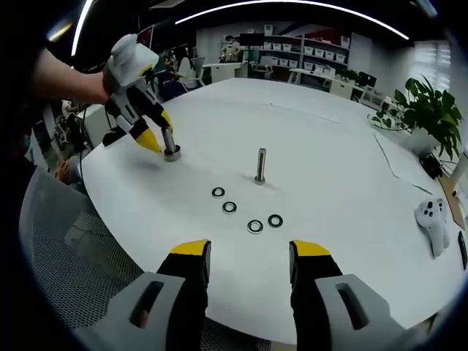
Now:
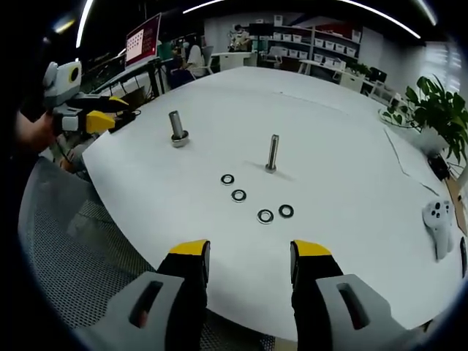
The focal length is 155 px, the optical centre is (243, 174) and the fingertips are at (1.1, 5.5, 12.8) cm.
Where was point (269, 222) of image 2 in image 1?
[259, 232]
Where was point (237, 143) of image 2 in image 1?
[227, 156]
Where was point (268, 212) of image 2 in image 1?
[257, 222]
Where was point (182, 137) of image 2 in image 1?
[174, 151]
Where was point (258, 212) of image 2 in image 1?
[248, 223]
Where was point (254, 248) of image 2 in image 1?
[245, 256]
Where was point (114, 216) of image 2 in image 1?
[110, 228]
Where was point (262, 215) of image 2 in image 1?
[252, 225]
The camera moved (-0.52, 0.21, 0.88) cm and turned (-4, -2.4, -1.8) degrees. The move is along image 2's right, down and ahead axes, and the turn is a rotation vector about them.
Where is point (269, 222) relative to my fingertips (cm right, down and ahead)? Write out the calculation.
In image 1: (259, 232)
Lens distortion: small
Without the rotation = (259, 232) rotated by (4, 2.4, 1.8) degrees = (264, 221)
Shift in x = 264 − 269 = -5 px, too small to triangulate
Depth ≈ 17.4 cm
Right of the camera ≈ 3.0 cm
Down from the camera ≈ 5.6 cm
From the fingertips = (right, down, depth) − fingertips = (3.0, 5.6, 17.4) − (1.1, 5.5, 12.8) = (1.9, 0.1, 4.6) cm
Is that point where the fingertips would close? no
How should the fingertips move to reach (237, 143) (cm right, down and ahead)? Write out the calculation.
In image 1: (227, 156)
Lens distortion: small
Without the rotation = (227, 156) rotated by (4, 2.4, 1.8) degrees = (234, 145)
Shift in x = 234 − 237 = -3 px, too small to triangulate
Depth ≈ 27.8 cm
Right of the camera = (x − centre x) × depth ÷ focal length = (237 − 243) × 27.8 ÷ 155 = -1.1 cm
Down from the camera = (y − centre y) × depth ÷ focal length = (143 − 174) × 27.8 ÷ 155 = -5.6 cm
From the fingertips = (right, down, depth) − fingertips = (-1.1, -5.6, 27.8) − (1.1, 5.5, 12.8) = (-2.2, -11.1, 15.0) cm
Is that point where the fingertips would close? no
